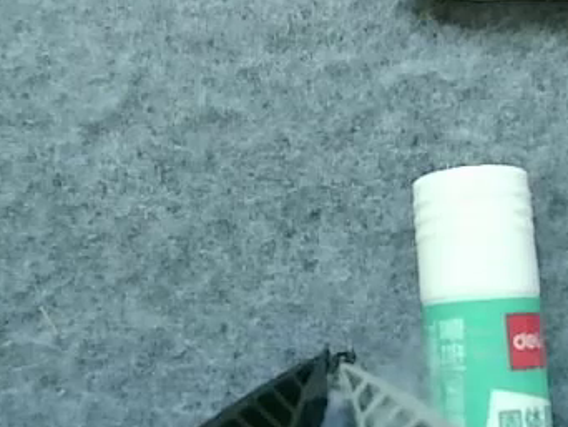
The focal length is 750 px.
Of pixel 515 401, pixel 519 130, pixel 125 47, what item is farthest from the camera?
pixel 125 47

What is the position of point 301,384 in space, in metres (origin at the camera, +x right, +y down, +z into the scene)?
(0.003, 0.026, 0.115)

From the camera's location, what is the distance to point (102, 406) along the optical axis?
146 millimetres

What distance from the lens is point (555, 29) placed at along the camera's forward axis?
137 millimetres

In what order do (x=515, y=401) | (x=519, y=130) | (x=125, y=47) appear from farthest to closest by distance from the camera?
1. (x=125, y=47)
2. (x=519, y=130)
3. (x=515, y=401)

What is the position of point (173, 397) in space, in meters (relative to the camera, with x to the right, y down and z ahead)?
(-0.021, 0.035, 0.143)

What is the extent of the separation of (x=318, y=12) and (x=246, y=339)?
0.213 feet

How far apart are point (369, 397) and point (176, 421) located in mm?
48

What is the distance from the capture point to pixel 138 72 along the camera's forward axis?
15.7 centimetres

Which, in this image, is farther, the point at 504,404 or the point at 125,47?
the point at 125,47

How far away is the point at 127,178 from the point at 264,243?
3.2 centimetres

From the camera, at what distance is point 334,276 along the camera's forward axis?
139 mm

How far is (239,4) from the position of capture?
15.4cm

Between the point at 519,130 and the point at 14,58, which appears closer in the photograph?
the point at 519,130

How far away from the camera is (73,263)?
15.3 centimetres

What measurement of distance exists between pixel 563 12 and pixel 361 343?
0.07 meters

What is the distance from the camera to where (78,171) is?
0.513 ft

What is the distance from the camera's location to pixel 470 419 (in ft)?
0.37

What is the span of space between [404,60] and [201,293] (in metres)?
0.06

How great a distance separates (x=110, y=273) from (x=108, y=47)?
0.05m

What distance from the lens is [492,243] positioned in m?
0.12

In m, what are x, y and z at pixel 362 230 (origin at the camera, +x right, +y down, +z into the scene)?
(0.015, 0.003, 0.139)

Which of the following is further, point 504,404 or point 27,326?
point 27,326
